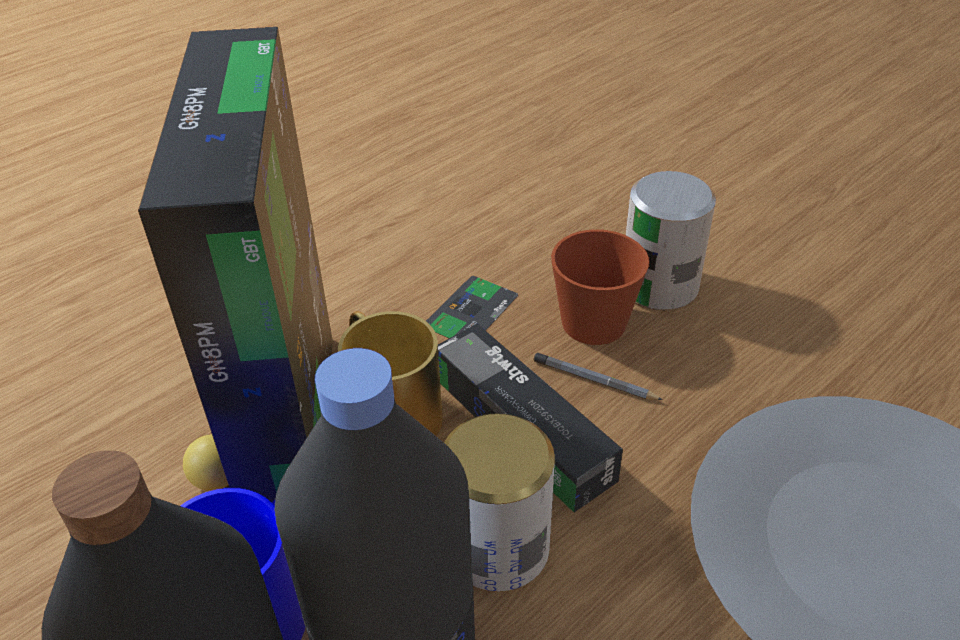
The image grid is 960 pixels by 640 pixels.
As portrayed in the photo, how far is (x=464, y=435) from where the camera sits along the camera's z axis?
0.60m

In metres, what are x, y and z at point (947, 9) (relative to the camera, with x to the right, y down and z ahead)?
(0.677, -0.449, 1.319)

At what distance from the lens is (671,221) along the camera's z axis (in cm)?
77.7

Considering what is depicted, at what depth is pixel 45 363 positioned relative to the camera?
812 mm

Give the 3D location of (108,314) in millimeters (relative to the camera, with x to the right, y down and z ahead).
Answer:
(-350, -5, 859)

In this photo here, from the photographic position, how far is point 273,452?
1.992 feet

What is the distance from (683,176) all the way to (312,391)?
389mm

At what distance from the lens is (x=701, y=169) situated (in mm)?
1023

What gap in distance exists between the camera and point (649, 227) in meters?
0.79

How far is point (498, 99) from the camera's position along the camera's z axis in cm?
114.7

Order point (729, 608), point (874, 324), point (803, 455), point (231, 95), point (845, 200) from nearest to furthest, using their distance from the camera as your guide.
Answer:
point (231, 95) → point (729, 608) → point (803, 455) → point (874, 324) → point (845, 200)

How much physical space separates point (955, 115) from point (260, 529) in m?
0.95

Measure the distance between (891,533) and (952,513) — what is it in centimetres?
5.3

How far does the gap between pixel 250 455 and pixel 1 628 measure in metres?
0.21

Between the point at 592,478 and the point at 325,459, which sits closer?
the point at 325,459

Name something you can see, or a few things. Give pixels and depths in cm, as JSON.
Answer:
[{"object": "bottle", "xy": [375, 516], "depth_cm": 37.5}, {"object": "card", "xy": [471, 307], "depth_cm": 85.6}]

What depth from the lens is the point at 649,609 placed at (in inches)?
24.59

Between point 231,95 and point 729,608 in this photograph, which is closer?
point 231,95
